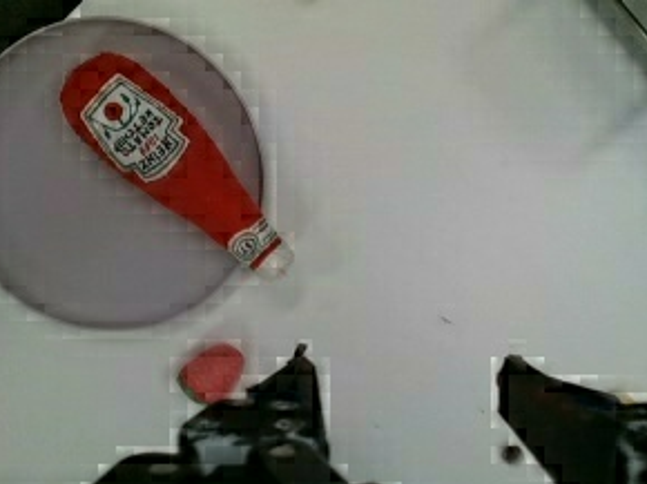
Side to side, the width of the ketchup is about 56 mm.
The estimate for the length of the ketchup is 208 mm.
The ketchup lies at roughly 475 mm from the camera.
